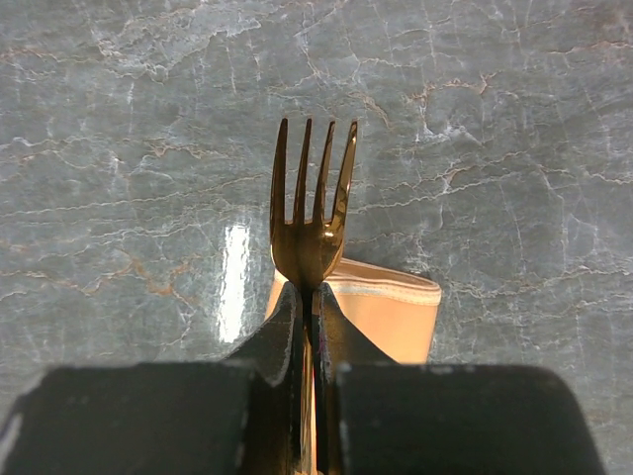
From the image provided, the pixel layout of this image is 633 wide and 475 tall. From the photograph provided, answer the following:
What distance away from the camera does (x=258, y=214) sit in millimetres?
224

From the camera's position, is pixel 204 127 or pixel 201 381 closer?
pixel 201 381

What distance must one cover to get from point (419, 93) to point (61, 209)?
8.78 inches

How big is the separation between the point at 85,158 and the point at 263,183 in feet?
0.363

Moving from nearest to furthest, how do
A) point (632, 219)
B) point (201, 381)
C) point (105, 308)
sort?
point (201, 381), point (632, 219), point (105, 308)

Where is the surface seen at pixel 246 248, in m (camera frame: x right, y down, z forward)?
(-0.040, 0.006, 0.226)

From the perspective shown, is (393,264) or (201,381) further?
(393,264)

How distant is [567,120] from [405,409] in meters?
0.229

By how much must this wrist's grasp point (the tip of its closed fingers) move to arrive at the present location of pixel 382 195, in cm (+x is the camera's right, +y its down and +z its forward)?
(4.0, -4.5, 6.8)

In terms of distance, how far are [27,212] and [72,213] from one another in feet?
0.100

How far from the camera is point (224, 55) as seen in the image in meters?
0.220

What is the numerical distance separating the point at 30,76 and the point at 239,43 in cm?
13.1

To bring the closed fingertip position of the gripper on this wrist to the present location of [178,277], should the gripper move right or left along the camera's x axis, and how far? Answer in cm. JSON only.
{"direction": "left", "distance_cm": 8.0}

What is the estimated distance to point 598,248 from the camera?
20.9cm

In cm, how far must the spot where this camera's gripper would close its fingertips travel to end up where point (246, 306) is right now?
9.0

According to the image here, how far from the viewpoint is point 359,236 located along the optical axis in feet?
0.721

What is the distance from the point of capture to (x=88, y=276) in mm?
236

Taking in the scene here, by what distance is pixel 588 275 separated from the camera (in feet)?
0.689

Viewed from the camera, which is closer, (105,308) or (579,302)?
(579,302)

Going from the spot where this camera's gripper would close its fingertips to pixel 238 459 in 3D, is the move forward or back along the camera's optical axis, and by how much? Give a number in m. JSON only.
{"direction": "back", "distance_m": 0.115}

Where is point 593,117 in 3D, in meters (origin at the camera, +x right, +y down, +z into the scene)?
(0.149, -0.065, 0.205)

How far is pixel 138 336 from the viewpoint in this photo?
23.6 cm

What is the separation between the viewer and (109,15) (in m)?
0.225

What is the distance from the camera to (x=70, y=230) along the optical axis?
9.27 inches

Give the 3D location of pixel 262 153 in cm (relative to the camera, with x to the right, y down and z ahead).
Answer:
(-3.0, -4.8, 22.2)

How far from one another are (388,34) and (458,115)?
59mm

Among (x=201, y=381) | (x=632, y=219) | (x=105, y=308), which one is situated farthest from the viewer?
(x=105, y=308)
